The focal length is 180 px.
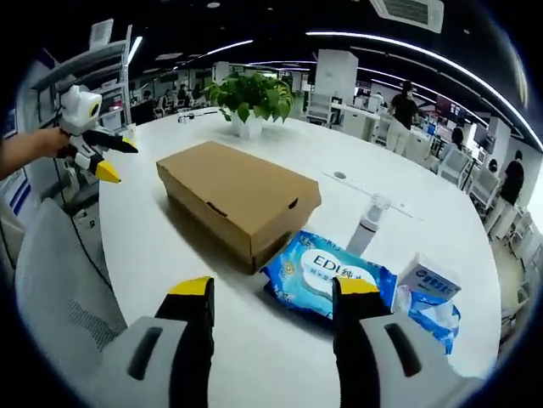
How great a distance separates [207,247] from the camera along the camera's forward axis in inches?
10.77

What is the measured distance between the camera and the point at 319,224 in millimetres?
333

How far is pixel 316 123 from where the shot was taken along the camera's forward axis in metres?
3.29

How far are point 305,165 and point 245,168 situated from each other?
0.941 ft

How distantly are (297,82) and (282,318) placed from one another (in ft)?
21.73

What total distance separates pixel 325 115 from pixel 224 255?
3.27m

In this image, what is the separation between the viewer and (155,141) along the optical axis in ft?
2.39

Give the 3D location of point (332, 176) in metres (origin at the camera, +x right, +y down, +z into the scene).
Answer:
(0.173, -0.071, 0.494)

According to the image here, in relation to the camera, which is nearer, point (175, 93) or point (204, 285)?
point (204, 285)

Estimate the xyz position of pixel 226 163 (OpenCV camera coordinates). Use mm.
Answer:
(-82, -67, 311)

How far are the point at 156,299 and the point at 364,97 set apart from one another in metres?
6.09

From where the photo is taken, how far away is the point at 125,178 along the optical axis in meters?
0.44

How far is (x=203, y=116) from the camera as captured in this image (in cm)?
118.1

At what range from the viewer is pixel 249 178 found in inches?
10.81

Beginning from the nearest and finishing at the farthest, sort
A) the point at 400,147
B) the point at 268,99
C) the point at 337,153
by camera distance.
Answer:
the point at 268,99, the point at 337,153, the point at 400,147

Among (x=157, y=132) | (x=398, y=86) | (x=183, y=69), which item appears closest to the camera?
(x=157, y=132)

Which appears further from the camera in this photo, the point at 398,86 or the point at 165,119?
the point at 398,86

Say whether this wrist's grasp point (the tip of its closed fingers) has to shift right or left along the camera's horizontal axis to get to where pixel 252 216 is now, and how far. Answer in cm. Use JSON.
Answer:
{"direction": "left", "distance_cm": 3.5}

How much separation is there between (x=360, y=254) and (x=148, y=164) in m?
0.67

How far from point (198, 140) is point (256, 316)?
0.72 meters

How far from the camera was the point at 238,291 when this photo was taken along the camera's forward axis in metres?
0.22

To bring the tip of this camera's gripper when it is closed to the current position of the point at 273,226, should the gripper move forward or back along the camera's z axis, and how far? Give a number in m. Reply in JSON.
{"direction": "forward", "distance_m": 0.088}

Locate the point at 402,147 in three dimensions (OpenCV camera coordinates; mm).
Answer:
(1916, -786, 2035)

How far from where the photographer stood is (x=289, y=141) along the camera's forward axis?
2.370 feet

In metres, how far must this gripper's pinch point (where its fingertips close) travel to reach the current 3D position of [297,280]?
0.08

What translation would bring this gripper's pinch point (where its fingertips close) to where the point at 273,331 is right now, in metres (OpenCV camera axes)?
(-0.010, 0.104, 0.049)

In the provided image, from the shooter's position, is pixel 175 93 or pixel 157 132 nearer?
pixel 157 132
